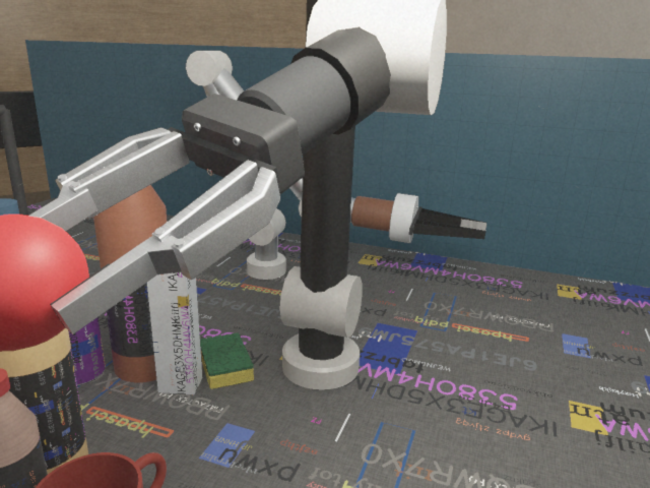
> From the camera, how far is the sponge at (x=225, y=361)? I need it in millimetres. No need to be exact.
729 mm.
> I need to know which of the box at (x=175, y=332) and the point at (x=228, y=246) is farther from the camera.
The box at (x=175, y=332).
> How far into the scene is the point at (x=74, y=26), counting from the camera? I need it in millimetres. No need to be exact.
2381 mm.
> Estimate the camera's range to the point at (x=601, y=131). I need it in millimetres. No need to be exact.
998 mm.
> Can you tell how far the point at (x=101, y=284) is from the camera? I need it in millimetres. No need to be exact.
236 mm.
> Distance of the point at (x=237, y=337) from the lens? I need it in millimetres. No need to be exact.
790 mm.
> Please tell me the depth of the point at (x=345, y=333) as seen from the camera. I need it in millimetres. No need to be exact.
692 mm.
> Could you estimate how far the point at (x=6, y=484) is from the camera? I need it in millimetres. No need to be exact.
447 mm.
